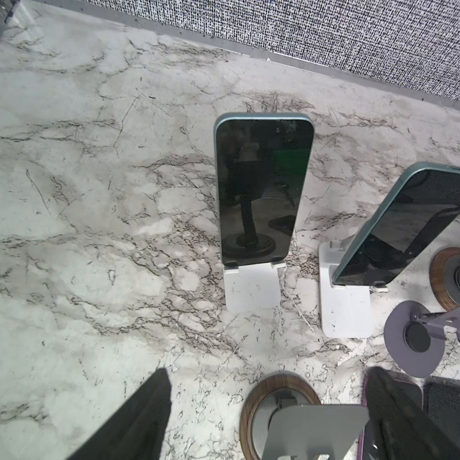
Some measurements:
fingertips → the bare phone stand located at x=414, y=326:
0.305 m
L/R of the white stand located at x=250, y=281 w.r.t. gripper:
left
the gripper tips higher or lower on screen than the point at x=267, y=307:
lower
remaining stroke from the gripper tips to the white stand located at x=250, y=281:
0.186 m
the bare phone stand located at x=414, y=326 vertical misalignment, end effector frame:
0.158 m down
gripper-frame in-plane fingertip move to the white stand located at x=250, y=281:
0.017 m left and 0.097 m down
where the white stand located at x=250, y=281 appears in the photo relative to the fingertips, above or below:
above
